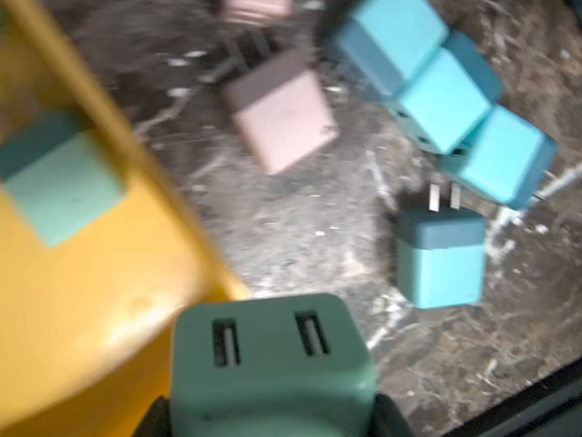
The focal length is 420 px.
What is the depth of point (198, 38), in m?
0.203
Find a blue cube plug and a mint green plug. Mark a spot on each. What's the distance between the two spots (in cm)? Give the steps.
Blue cube plug: pixel (499, 162), depth ≈ 21.7 cm
Mint green plug: pixel (274, 371), depth ≈ 7.8 cm
Difference in the image plane ≈ 12.7 cm
Depth difference = 21.7 − 7.8 = 13.9 cm
Total distance = √(difference in the image plane² + depth difference²) = √(12.7² + 13.9²) = 18.8 cm
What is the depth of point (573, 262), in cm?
27.0
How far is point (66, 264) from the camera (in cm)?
20.4
